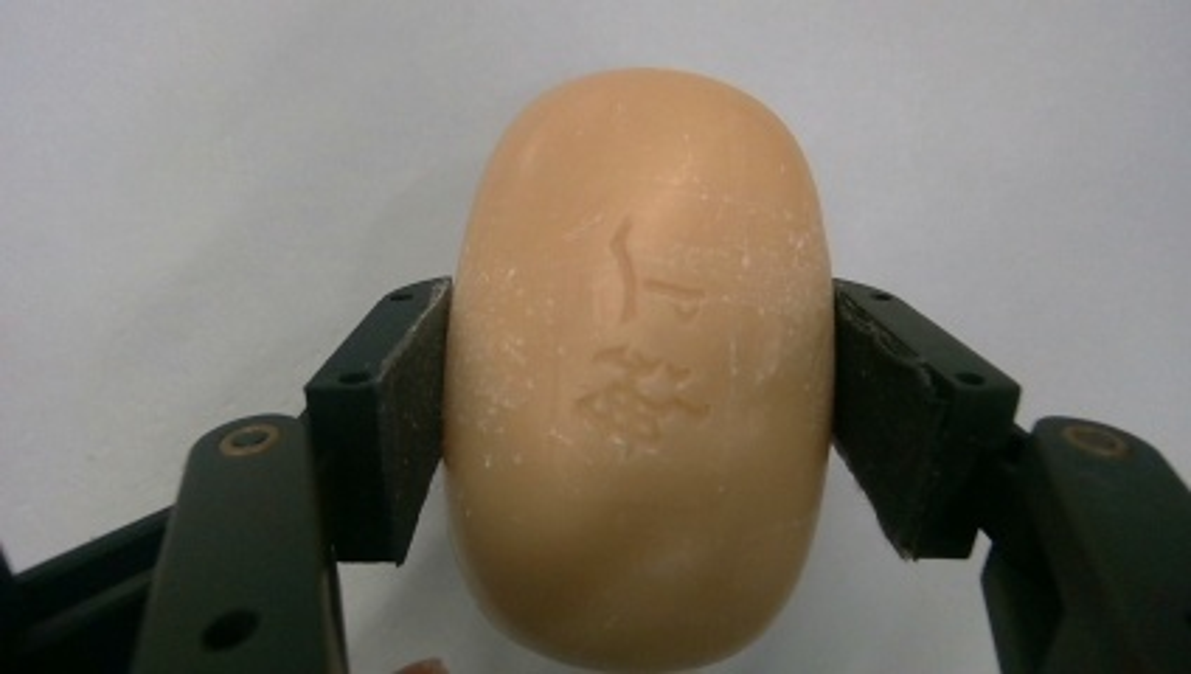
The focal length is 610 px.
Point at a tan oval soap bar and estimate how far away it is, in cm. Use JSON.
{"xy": [639, 344], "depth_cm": 7.4}
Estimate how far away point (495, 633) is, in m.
0.122
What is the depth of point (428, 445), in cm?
8.6
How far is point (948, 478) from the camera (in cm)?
7.2
